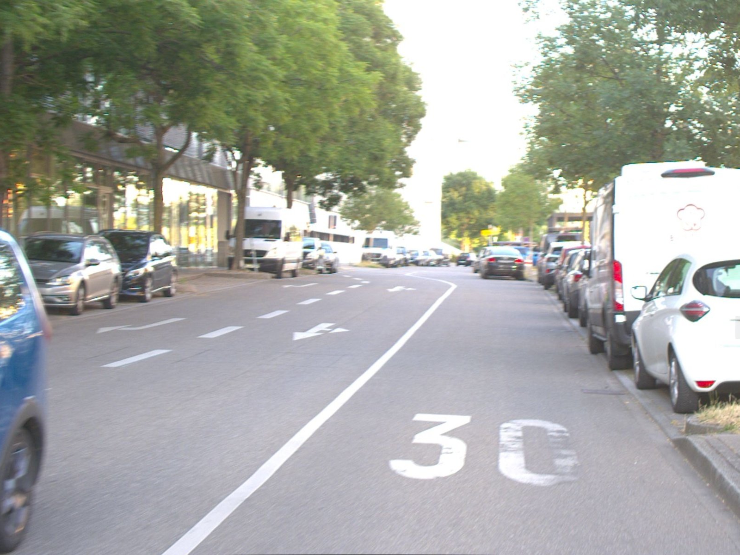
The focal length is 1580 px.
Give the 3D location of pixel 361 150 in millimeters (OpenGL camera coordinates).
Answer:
(-262, 4195, -52450)

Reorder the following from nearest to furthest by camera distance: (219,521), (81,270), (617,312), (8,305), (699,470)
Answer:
1. (8,305)
2. (219,521)
3. (699,470)
4. (617,312)
5. (81,270)

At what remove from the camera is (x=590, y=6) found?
25.1 meters

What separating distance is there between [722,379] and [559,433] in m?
1.63

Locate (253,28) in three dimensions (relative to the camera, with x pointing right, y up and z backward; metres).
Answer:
(-1.82, 3.85, -24.62)

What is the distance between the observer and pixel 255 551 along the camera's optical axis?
27.4 feet

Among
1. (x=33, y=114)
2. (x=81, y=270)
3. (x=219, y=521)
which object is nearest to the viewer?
(x=219, y=521)

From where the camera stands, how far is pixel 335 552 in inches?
329

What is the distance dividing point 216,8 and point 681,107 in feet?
23.4

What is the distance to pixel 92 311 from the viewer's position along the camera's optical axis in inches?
1153

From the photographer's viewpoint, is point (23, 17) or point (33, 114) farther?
point (33, 114)

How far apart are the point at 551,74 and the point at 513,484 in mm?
15218

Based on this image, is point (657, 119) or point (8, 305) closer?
point (8, 305)

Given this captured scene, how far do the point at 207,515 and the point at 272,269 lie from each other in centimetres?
4593

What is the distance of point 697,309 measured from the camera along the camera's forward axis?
49.6ft

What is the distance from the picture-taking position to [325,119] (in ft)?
134

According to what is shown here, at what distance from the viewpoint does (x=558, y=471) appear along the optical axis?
11.6m

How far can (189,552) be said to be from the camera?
819cm

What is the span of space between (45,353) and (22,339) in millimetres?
245

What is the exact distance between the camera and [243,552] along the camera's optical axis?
8.29 meters

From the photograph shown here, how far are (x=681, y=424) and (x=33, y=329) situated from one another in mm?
8502

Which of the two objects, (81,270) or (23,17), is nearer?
(23,17)

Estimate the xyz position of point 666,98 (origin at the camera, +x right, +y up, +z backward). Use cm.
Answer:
(445, 266, -2382)
